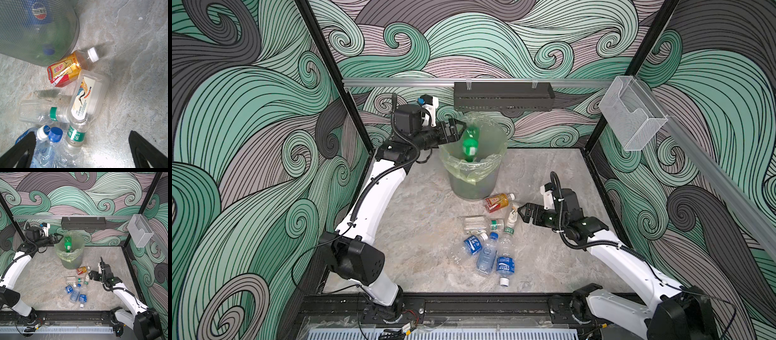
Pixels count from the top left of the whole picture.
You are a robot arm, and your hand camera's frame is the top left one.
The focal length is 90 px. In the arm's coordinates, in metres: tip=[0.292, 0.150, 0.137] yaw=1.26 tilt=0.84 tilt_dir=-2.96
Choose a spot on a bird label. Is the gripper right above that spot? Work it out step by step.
Bird label: at (89, 94)
Spot straight below the gripper: (108, 120)
Gap right in the image ≈ -0.018 m
Gap up in the image ≈ 0.048 m
Image right, in the arm's axes = (cos(yaw), sin(yaw)) = (cos(1.26), sin(1.26)) = (0.306, 0.952)
Image up, in the arm's axes = (-sin(yaw), cos(yaw)) = (-0.952, 0.306)
Move = gap right × image right + gap up × image up = -0.018 × (0.306, 0.952) + 0.048 × (-0.952, 0.306) = (-0.051, -0.002) m
Target = tip + move = (0.292, 0.150) + (-0.051, -0.002) = (0.241, 0.148) m
Length of the move = √((-0.051)² + (-0.002)²) = 0.051 m
Lined up (within 0.02 m)? 0.051 ≥ 0.02, so no
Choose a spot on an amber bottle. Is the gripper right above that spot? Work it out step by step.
Amber bottle: at (67, 69)
Spot straight below the gripper: (108, 120)
Gap right in the image ≈ -0.074 m
Gap up in the image ≈ 0.105 m
Image right, in the arm's axes = (cos(yaw), sin(yaw)) = (cos(1.26), sin(1.26)) = (0.306, 0.952)
Image up, in the arm's axes = (-sin(yaw), cos(yaw)) = (-0.952, 0.306)
Move = gap right × image right + gap up × image up = -0.074 × (0.306, 0.952) + 0.105 × (-0.952, 0.306) = (-0.123, -0.038) m
Target = tip + move = (0.292, 0.150) + (-0.123, -0.038) = (0.169, 0.112) m
Length of the move = √((-0.123)² + (-0.038)²) = 0.129 m
Lined up (within 0.02 m)? 0.129 ≥ 0.02, so no
